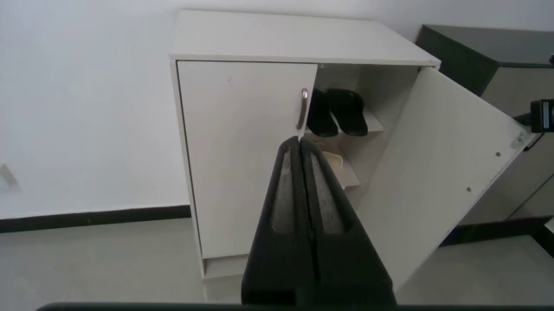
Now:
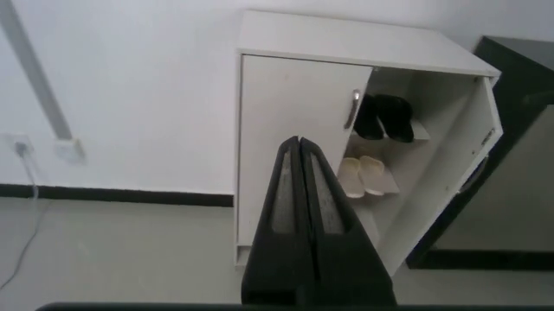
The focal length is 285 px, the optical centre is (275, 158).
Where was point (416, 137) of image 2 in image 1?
[370, 130]
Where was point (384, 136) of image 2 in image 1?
[339, 131]
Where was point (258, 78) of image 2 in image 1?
[198, 84]
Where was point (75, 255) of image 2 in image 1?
[15, 296]
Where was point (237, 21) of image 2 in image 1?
[174, 21]
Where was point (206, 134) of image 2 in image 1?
[155, 145]
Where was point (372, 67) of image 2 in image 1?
[318, 64]
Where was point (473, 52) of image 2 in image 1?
[415, 42]
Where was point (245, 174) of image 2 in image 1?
[199, 186]
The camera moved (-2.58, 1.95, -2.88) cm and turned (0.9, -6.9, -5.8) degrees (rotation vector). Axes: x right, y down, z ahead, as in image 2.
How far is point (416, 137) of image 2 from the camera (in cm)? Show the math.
Same point in image 1: (370, 130)
Lens distortion: small
Corrected for the turn = (370, 130) rotated by (-0.9, 6.9, 5.8) degrees = (412, 145)
Disparity in y = 145 − 137 = 8 px, too small to triangulate
Depth by eye ≈ 70.6 cm
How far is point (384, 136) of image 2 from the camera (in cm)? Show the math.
Same point in image 1: (339, 131)
Lens distortion: small
Corrected for the turn = (339, 131) rotated by (-0.9, 6.9, 5.8) degrees = (378, 143)
Disparity in y = 143 − 136 = 7 px, too small to triangulate
Depth by eye ≈ 68.8 cm
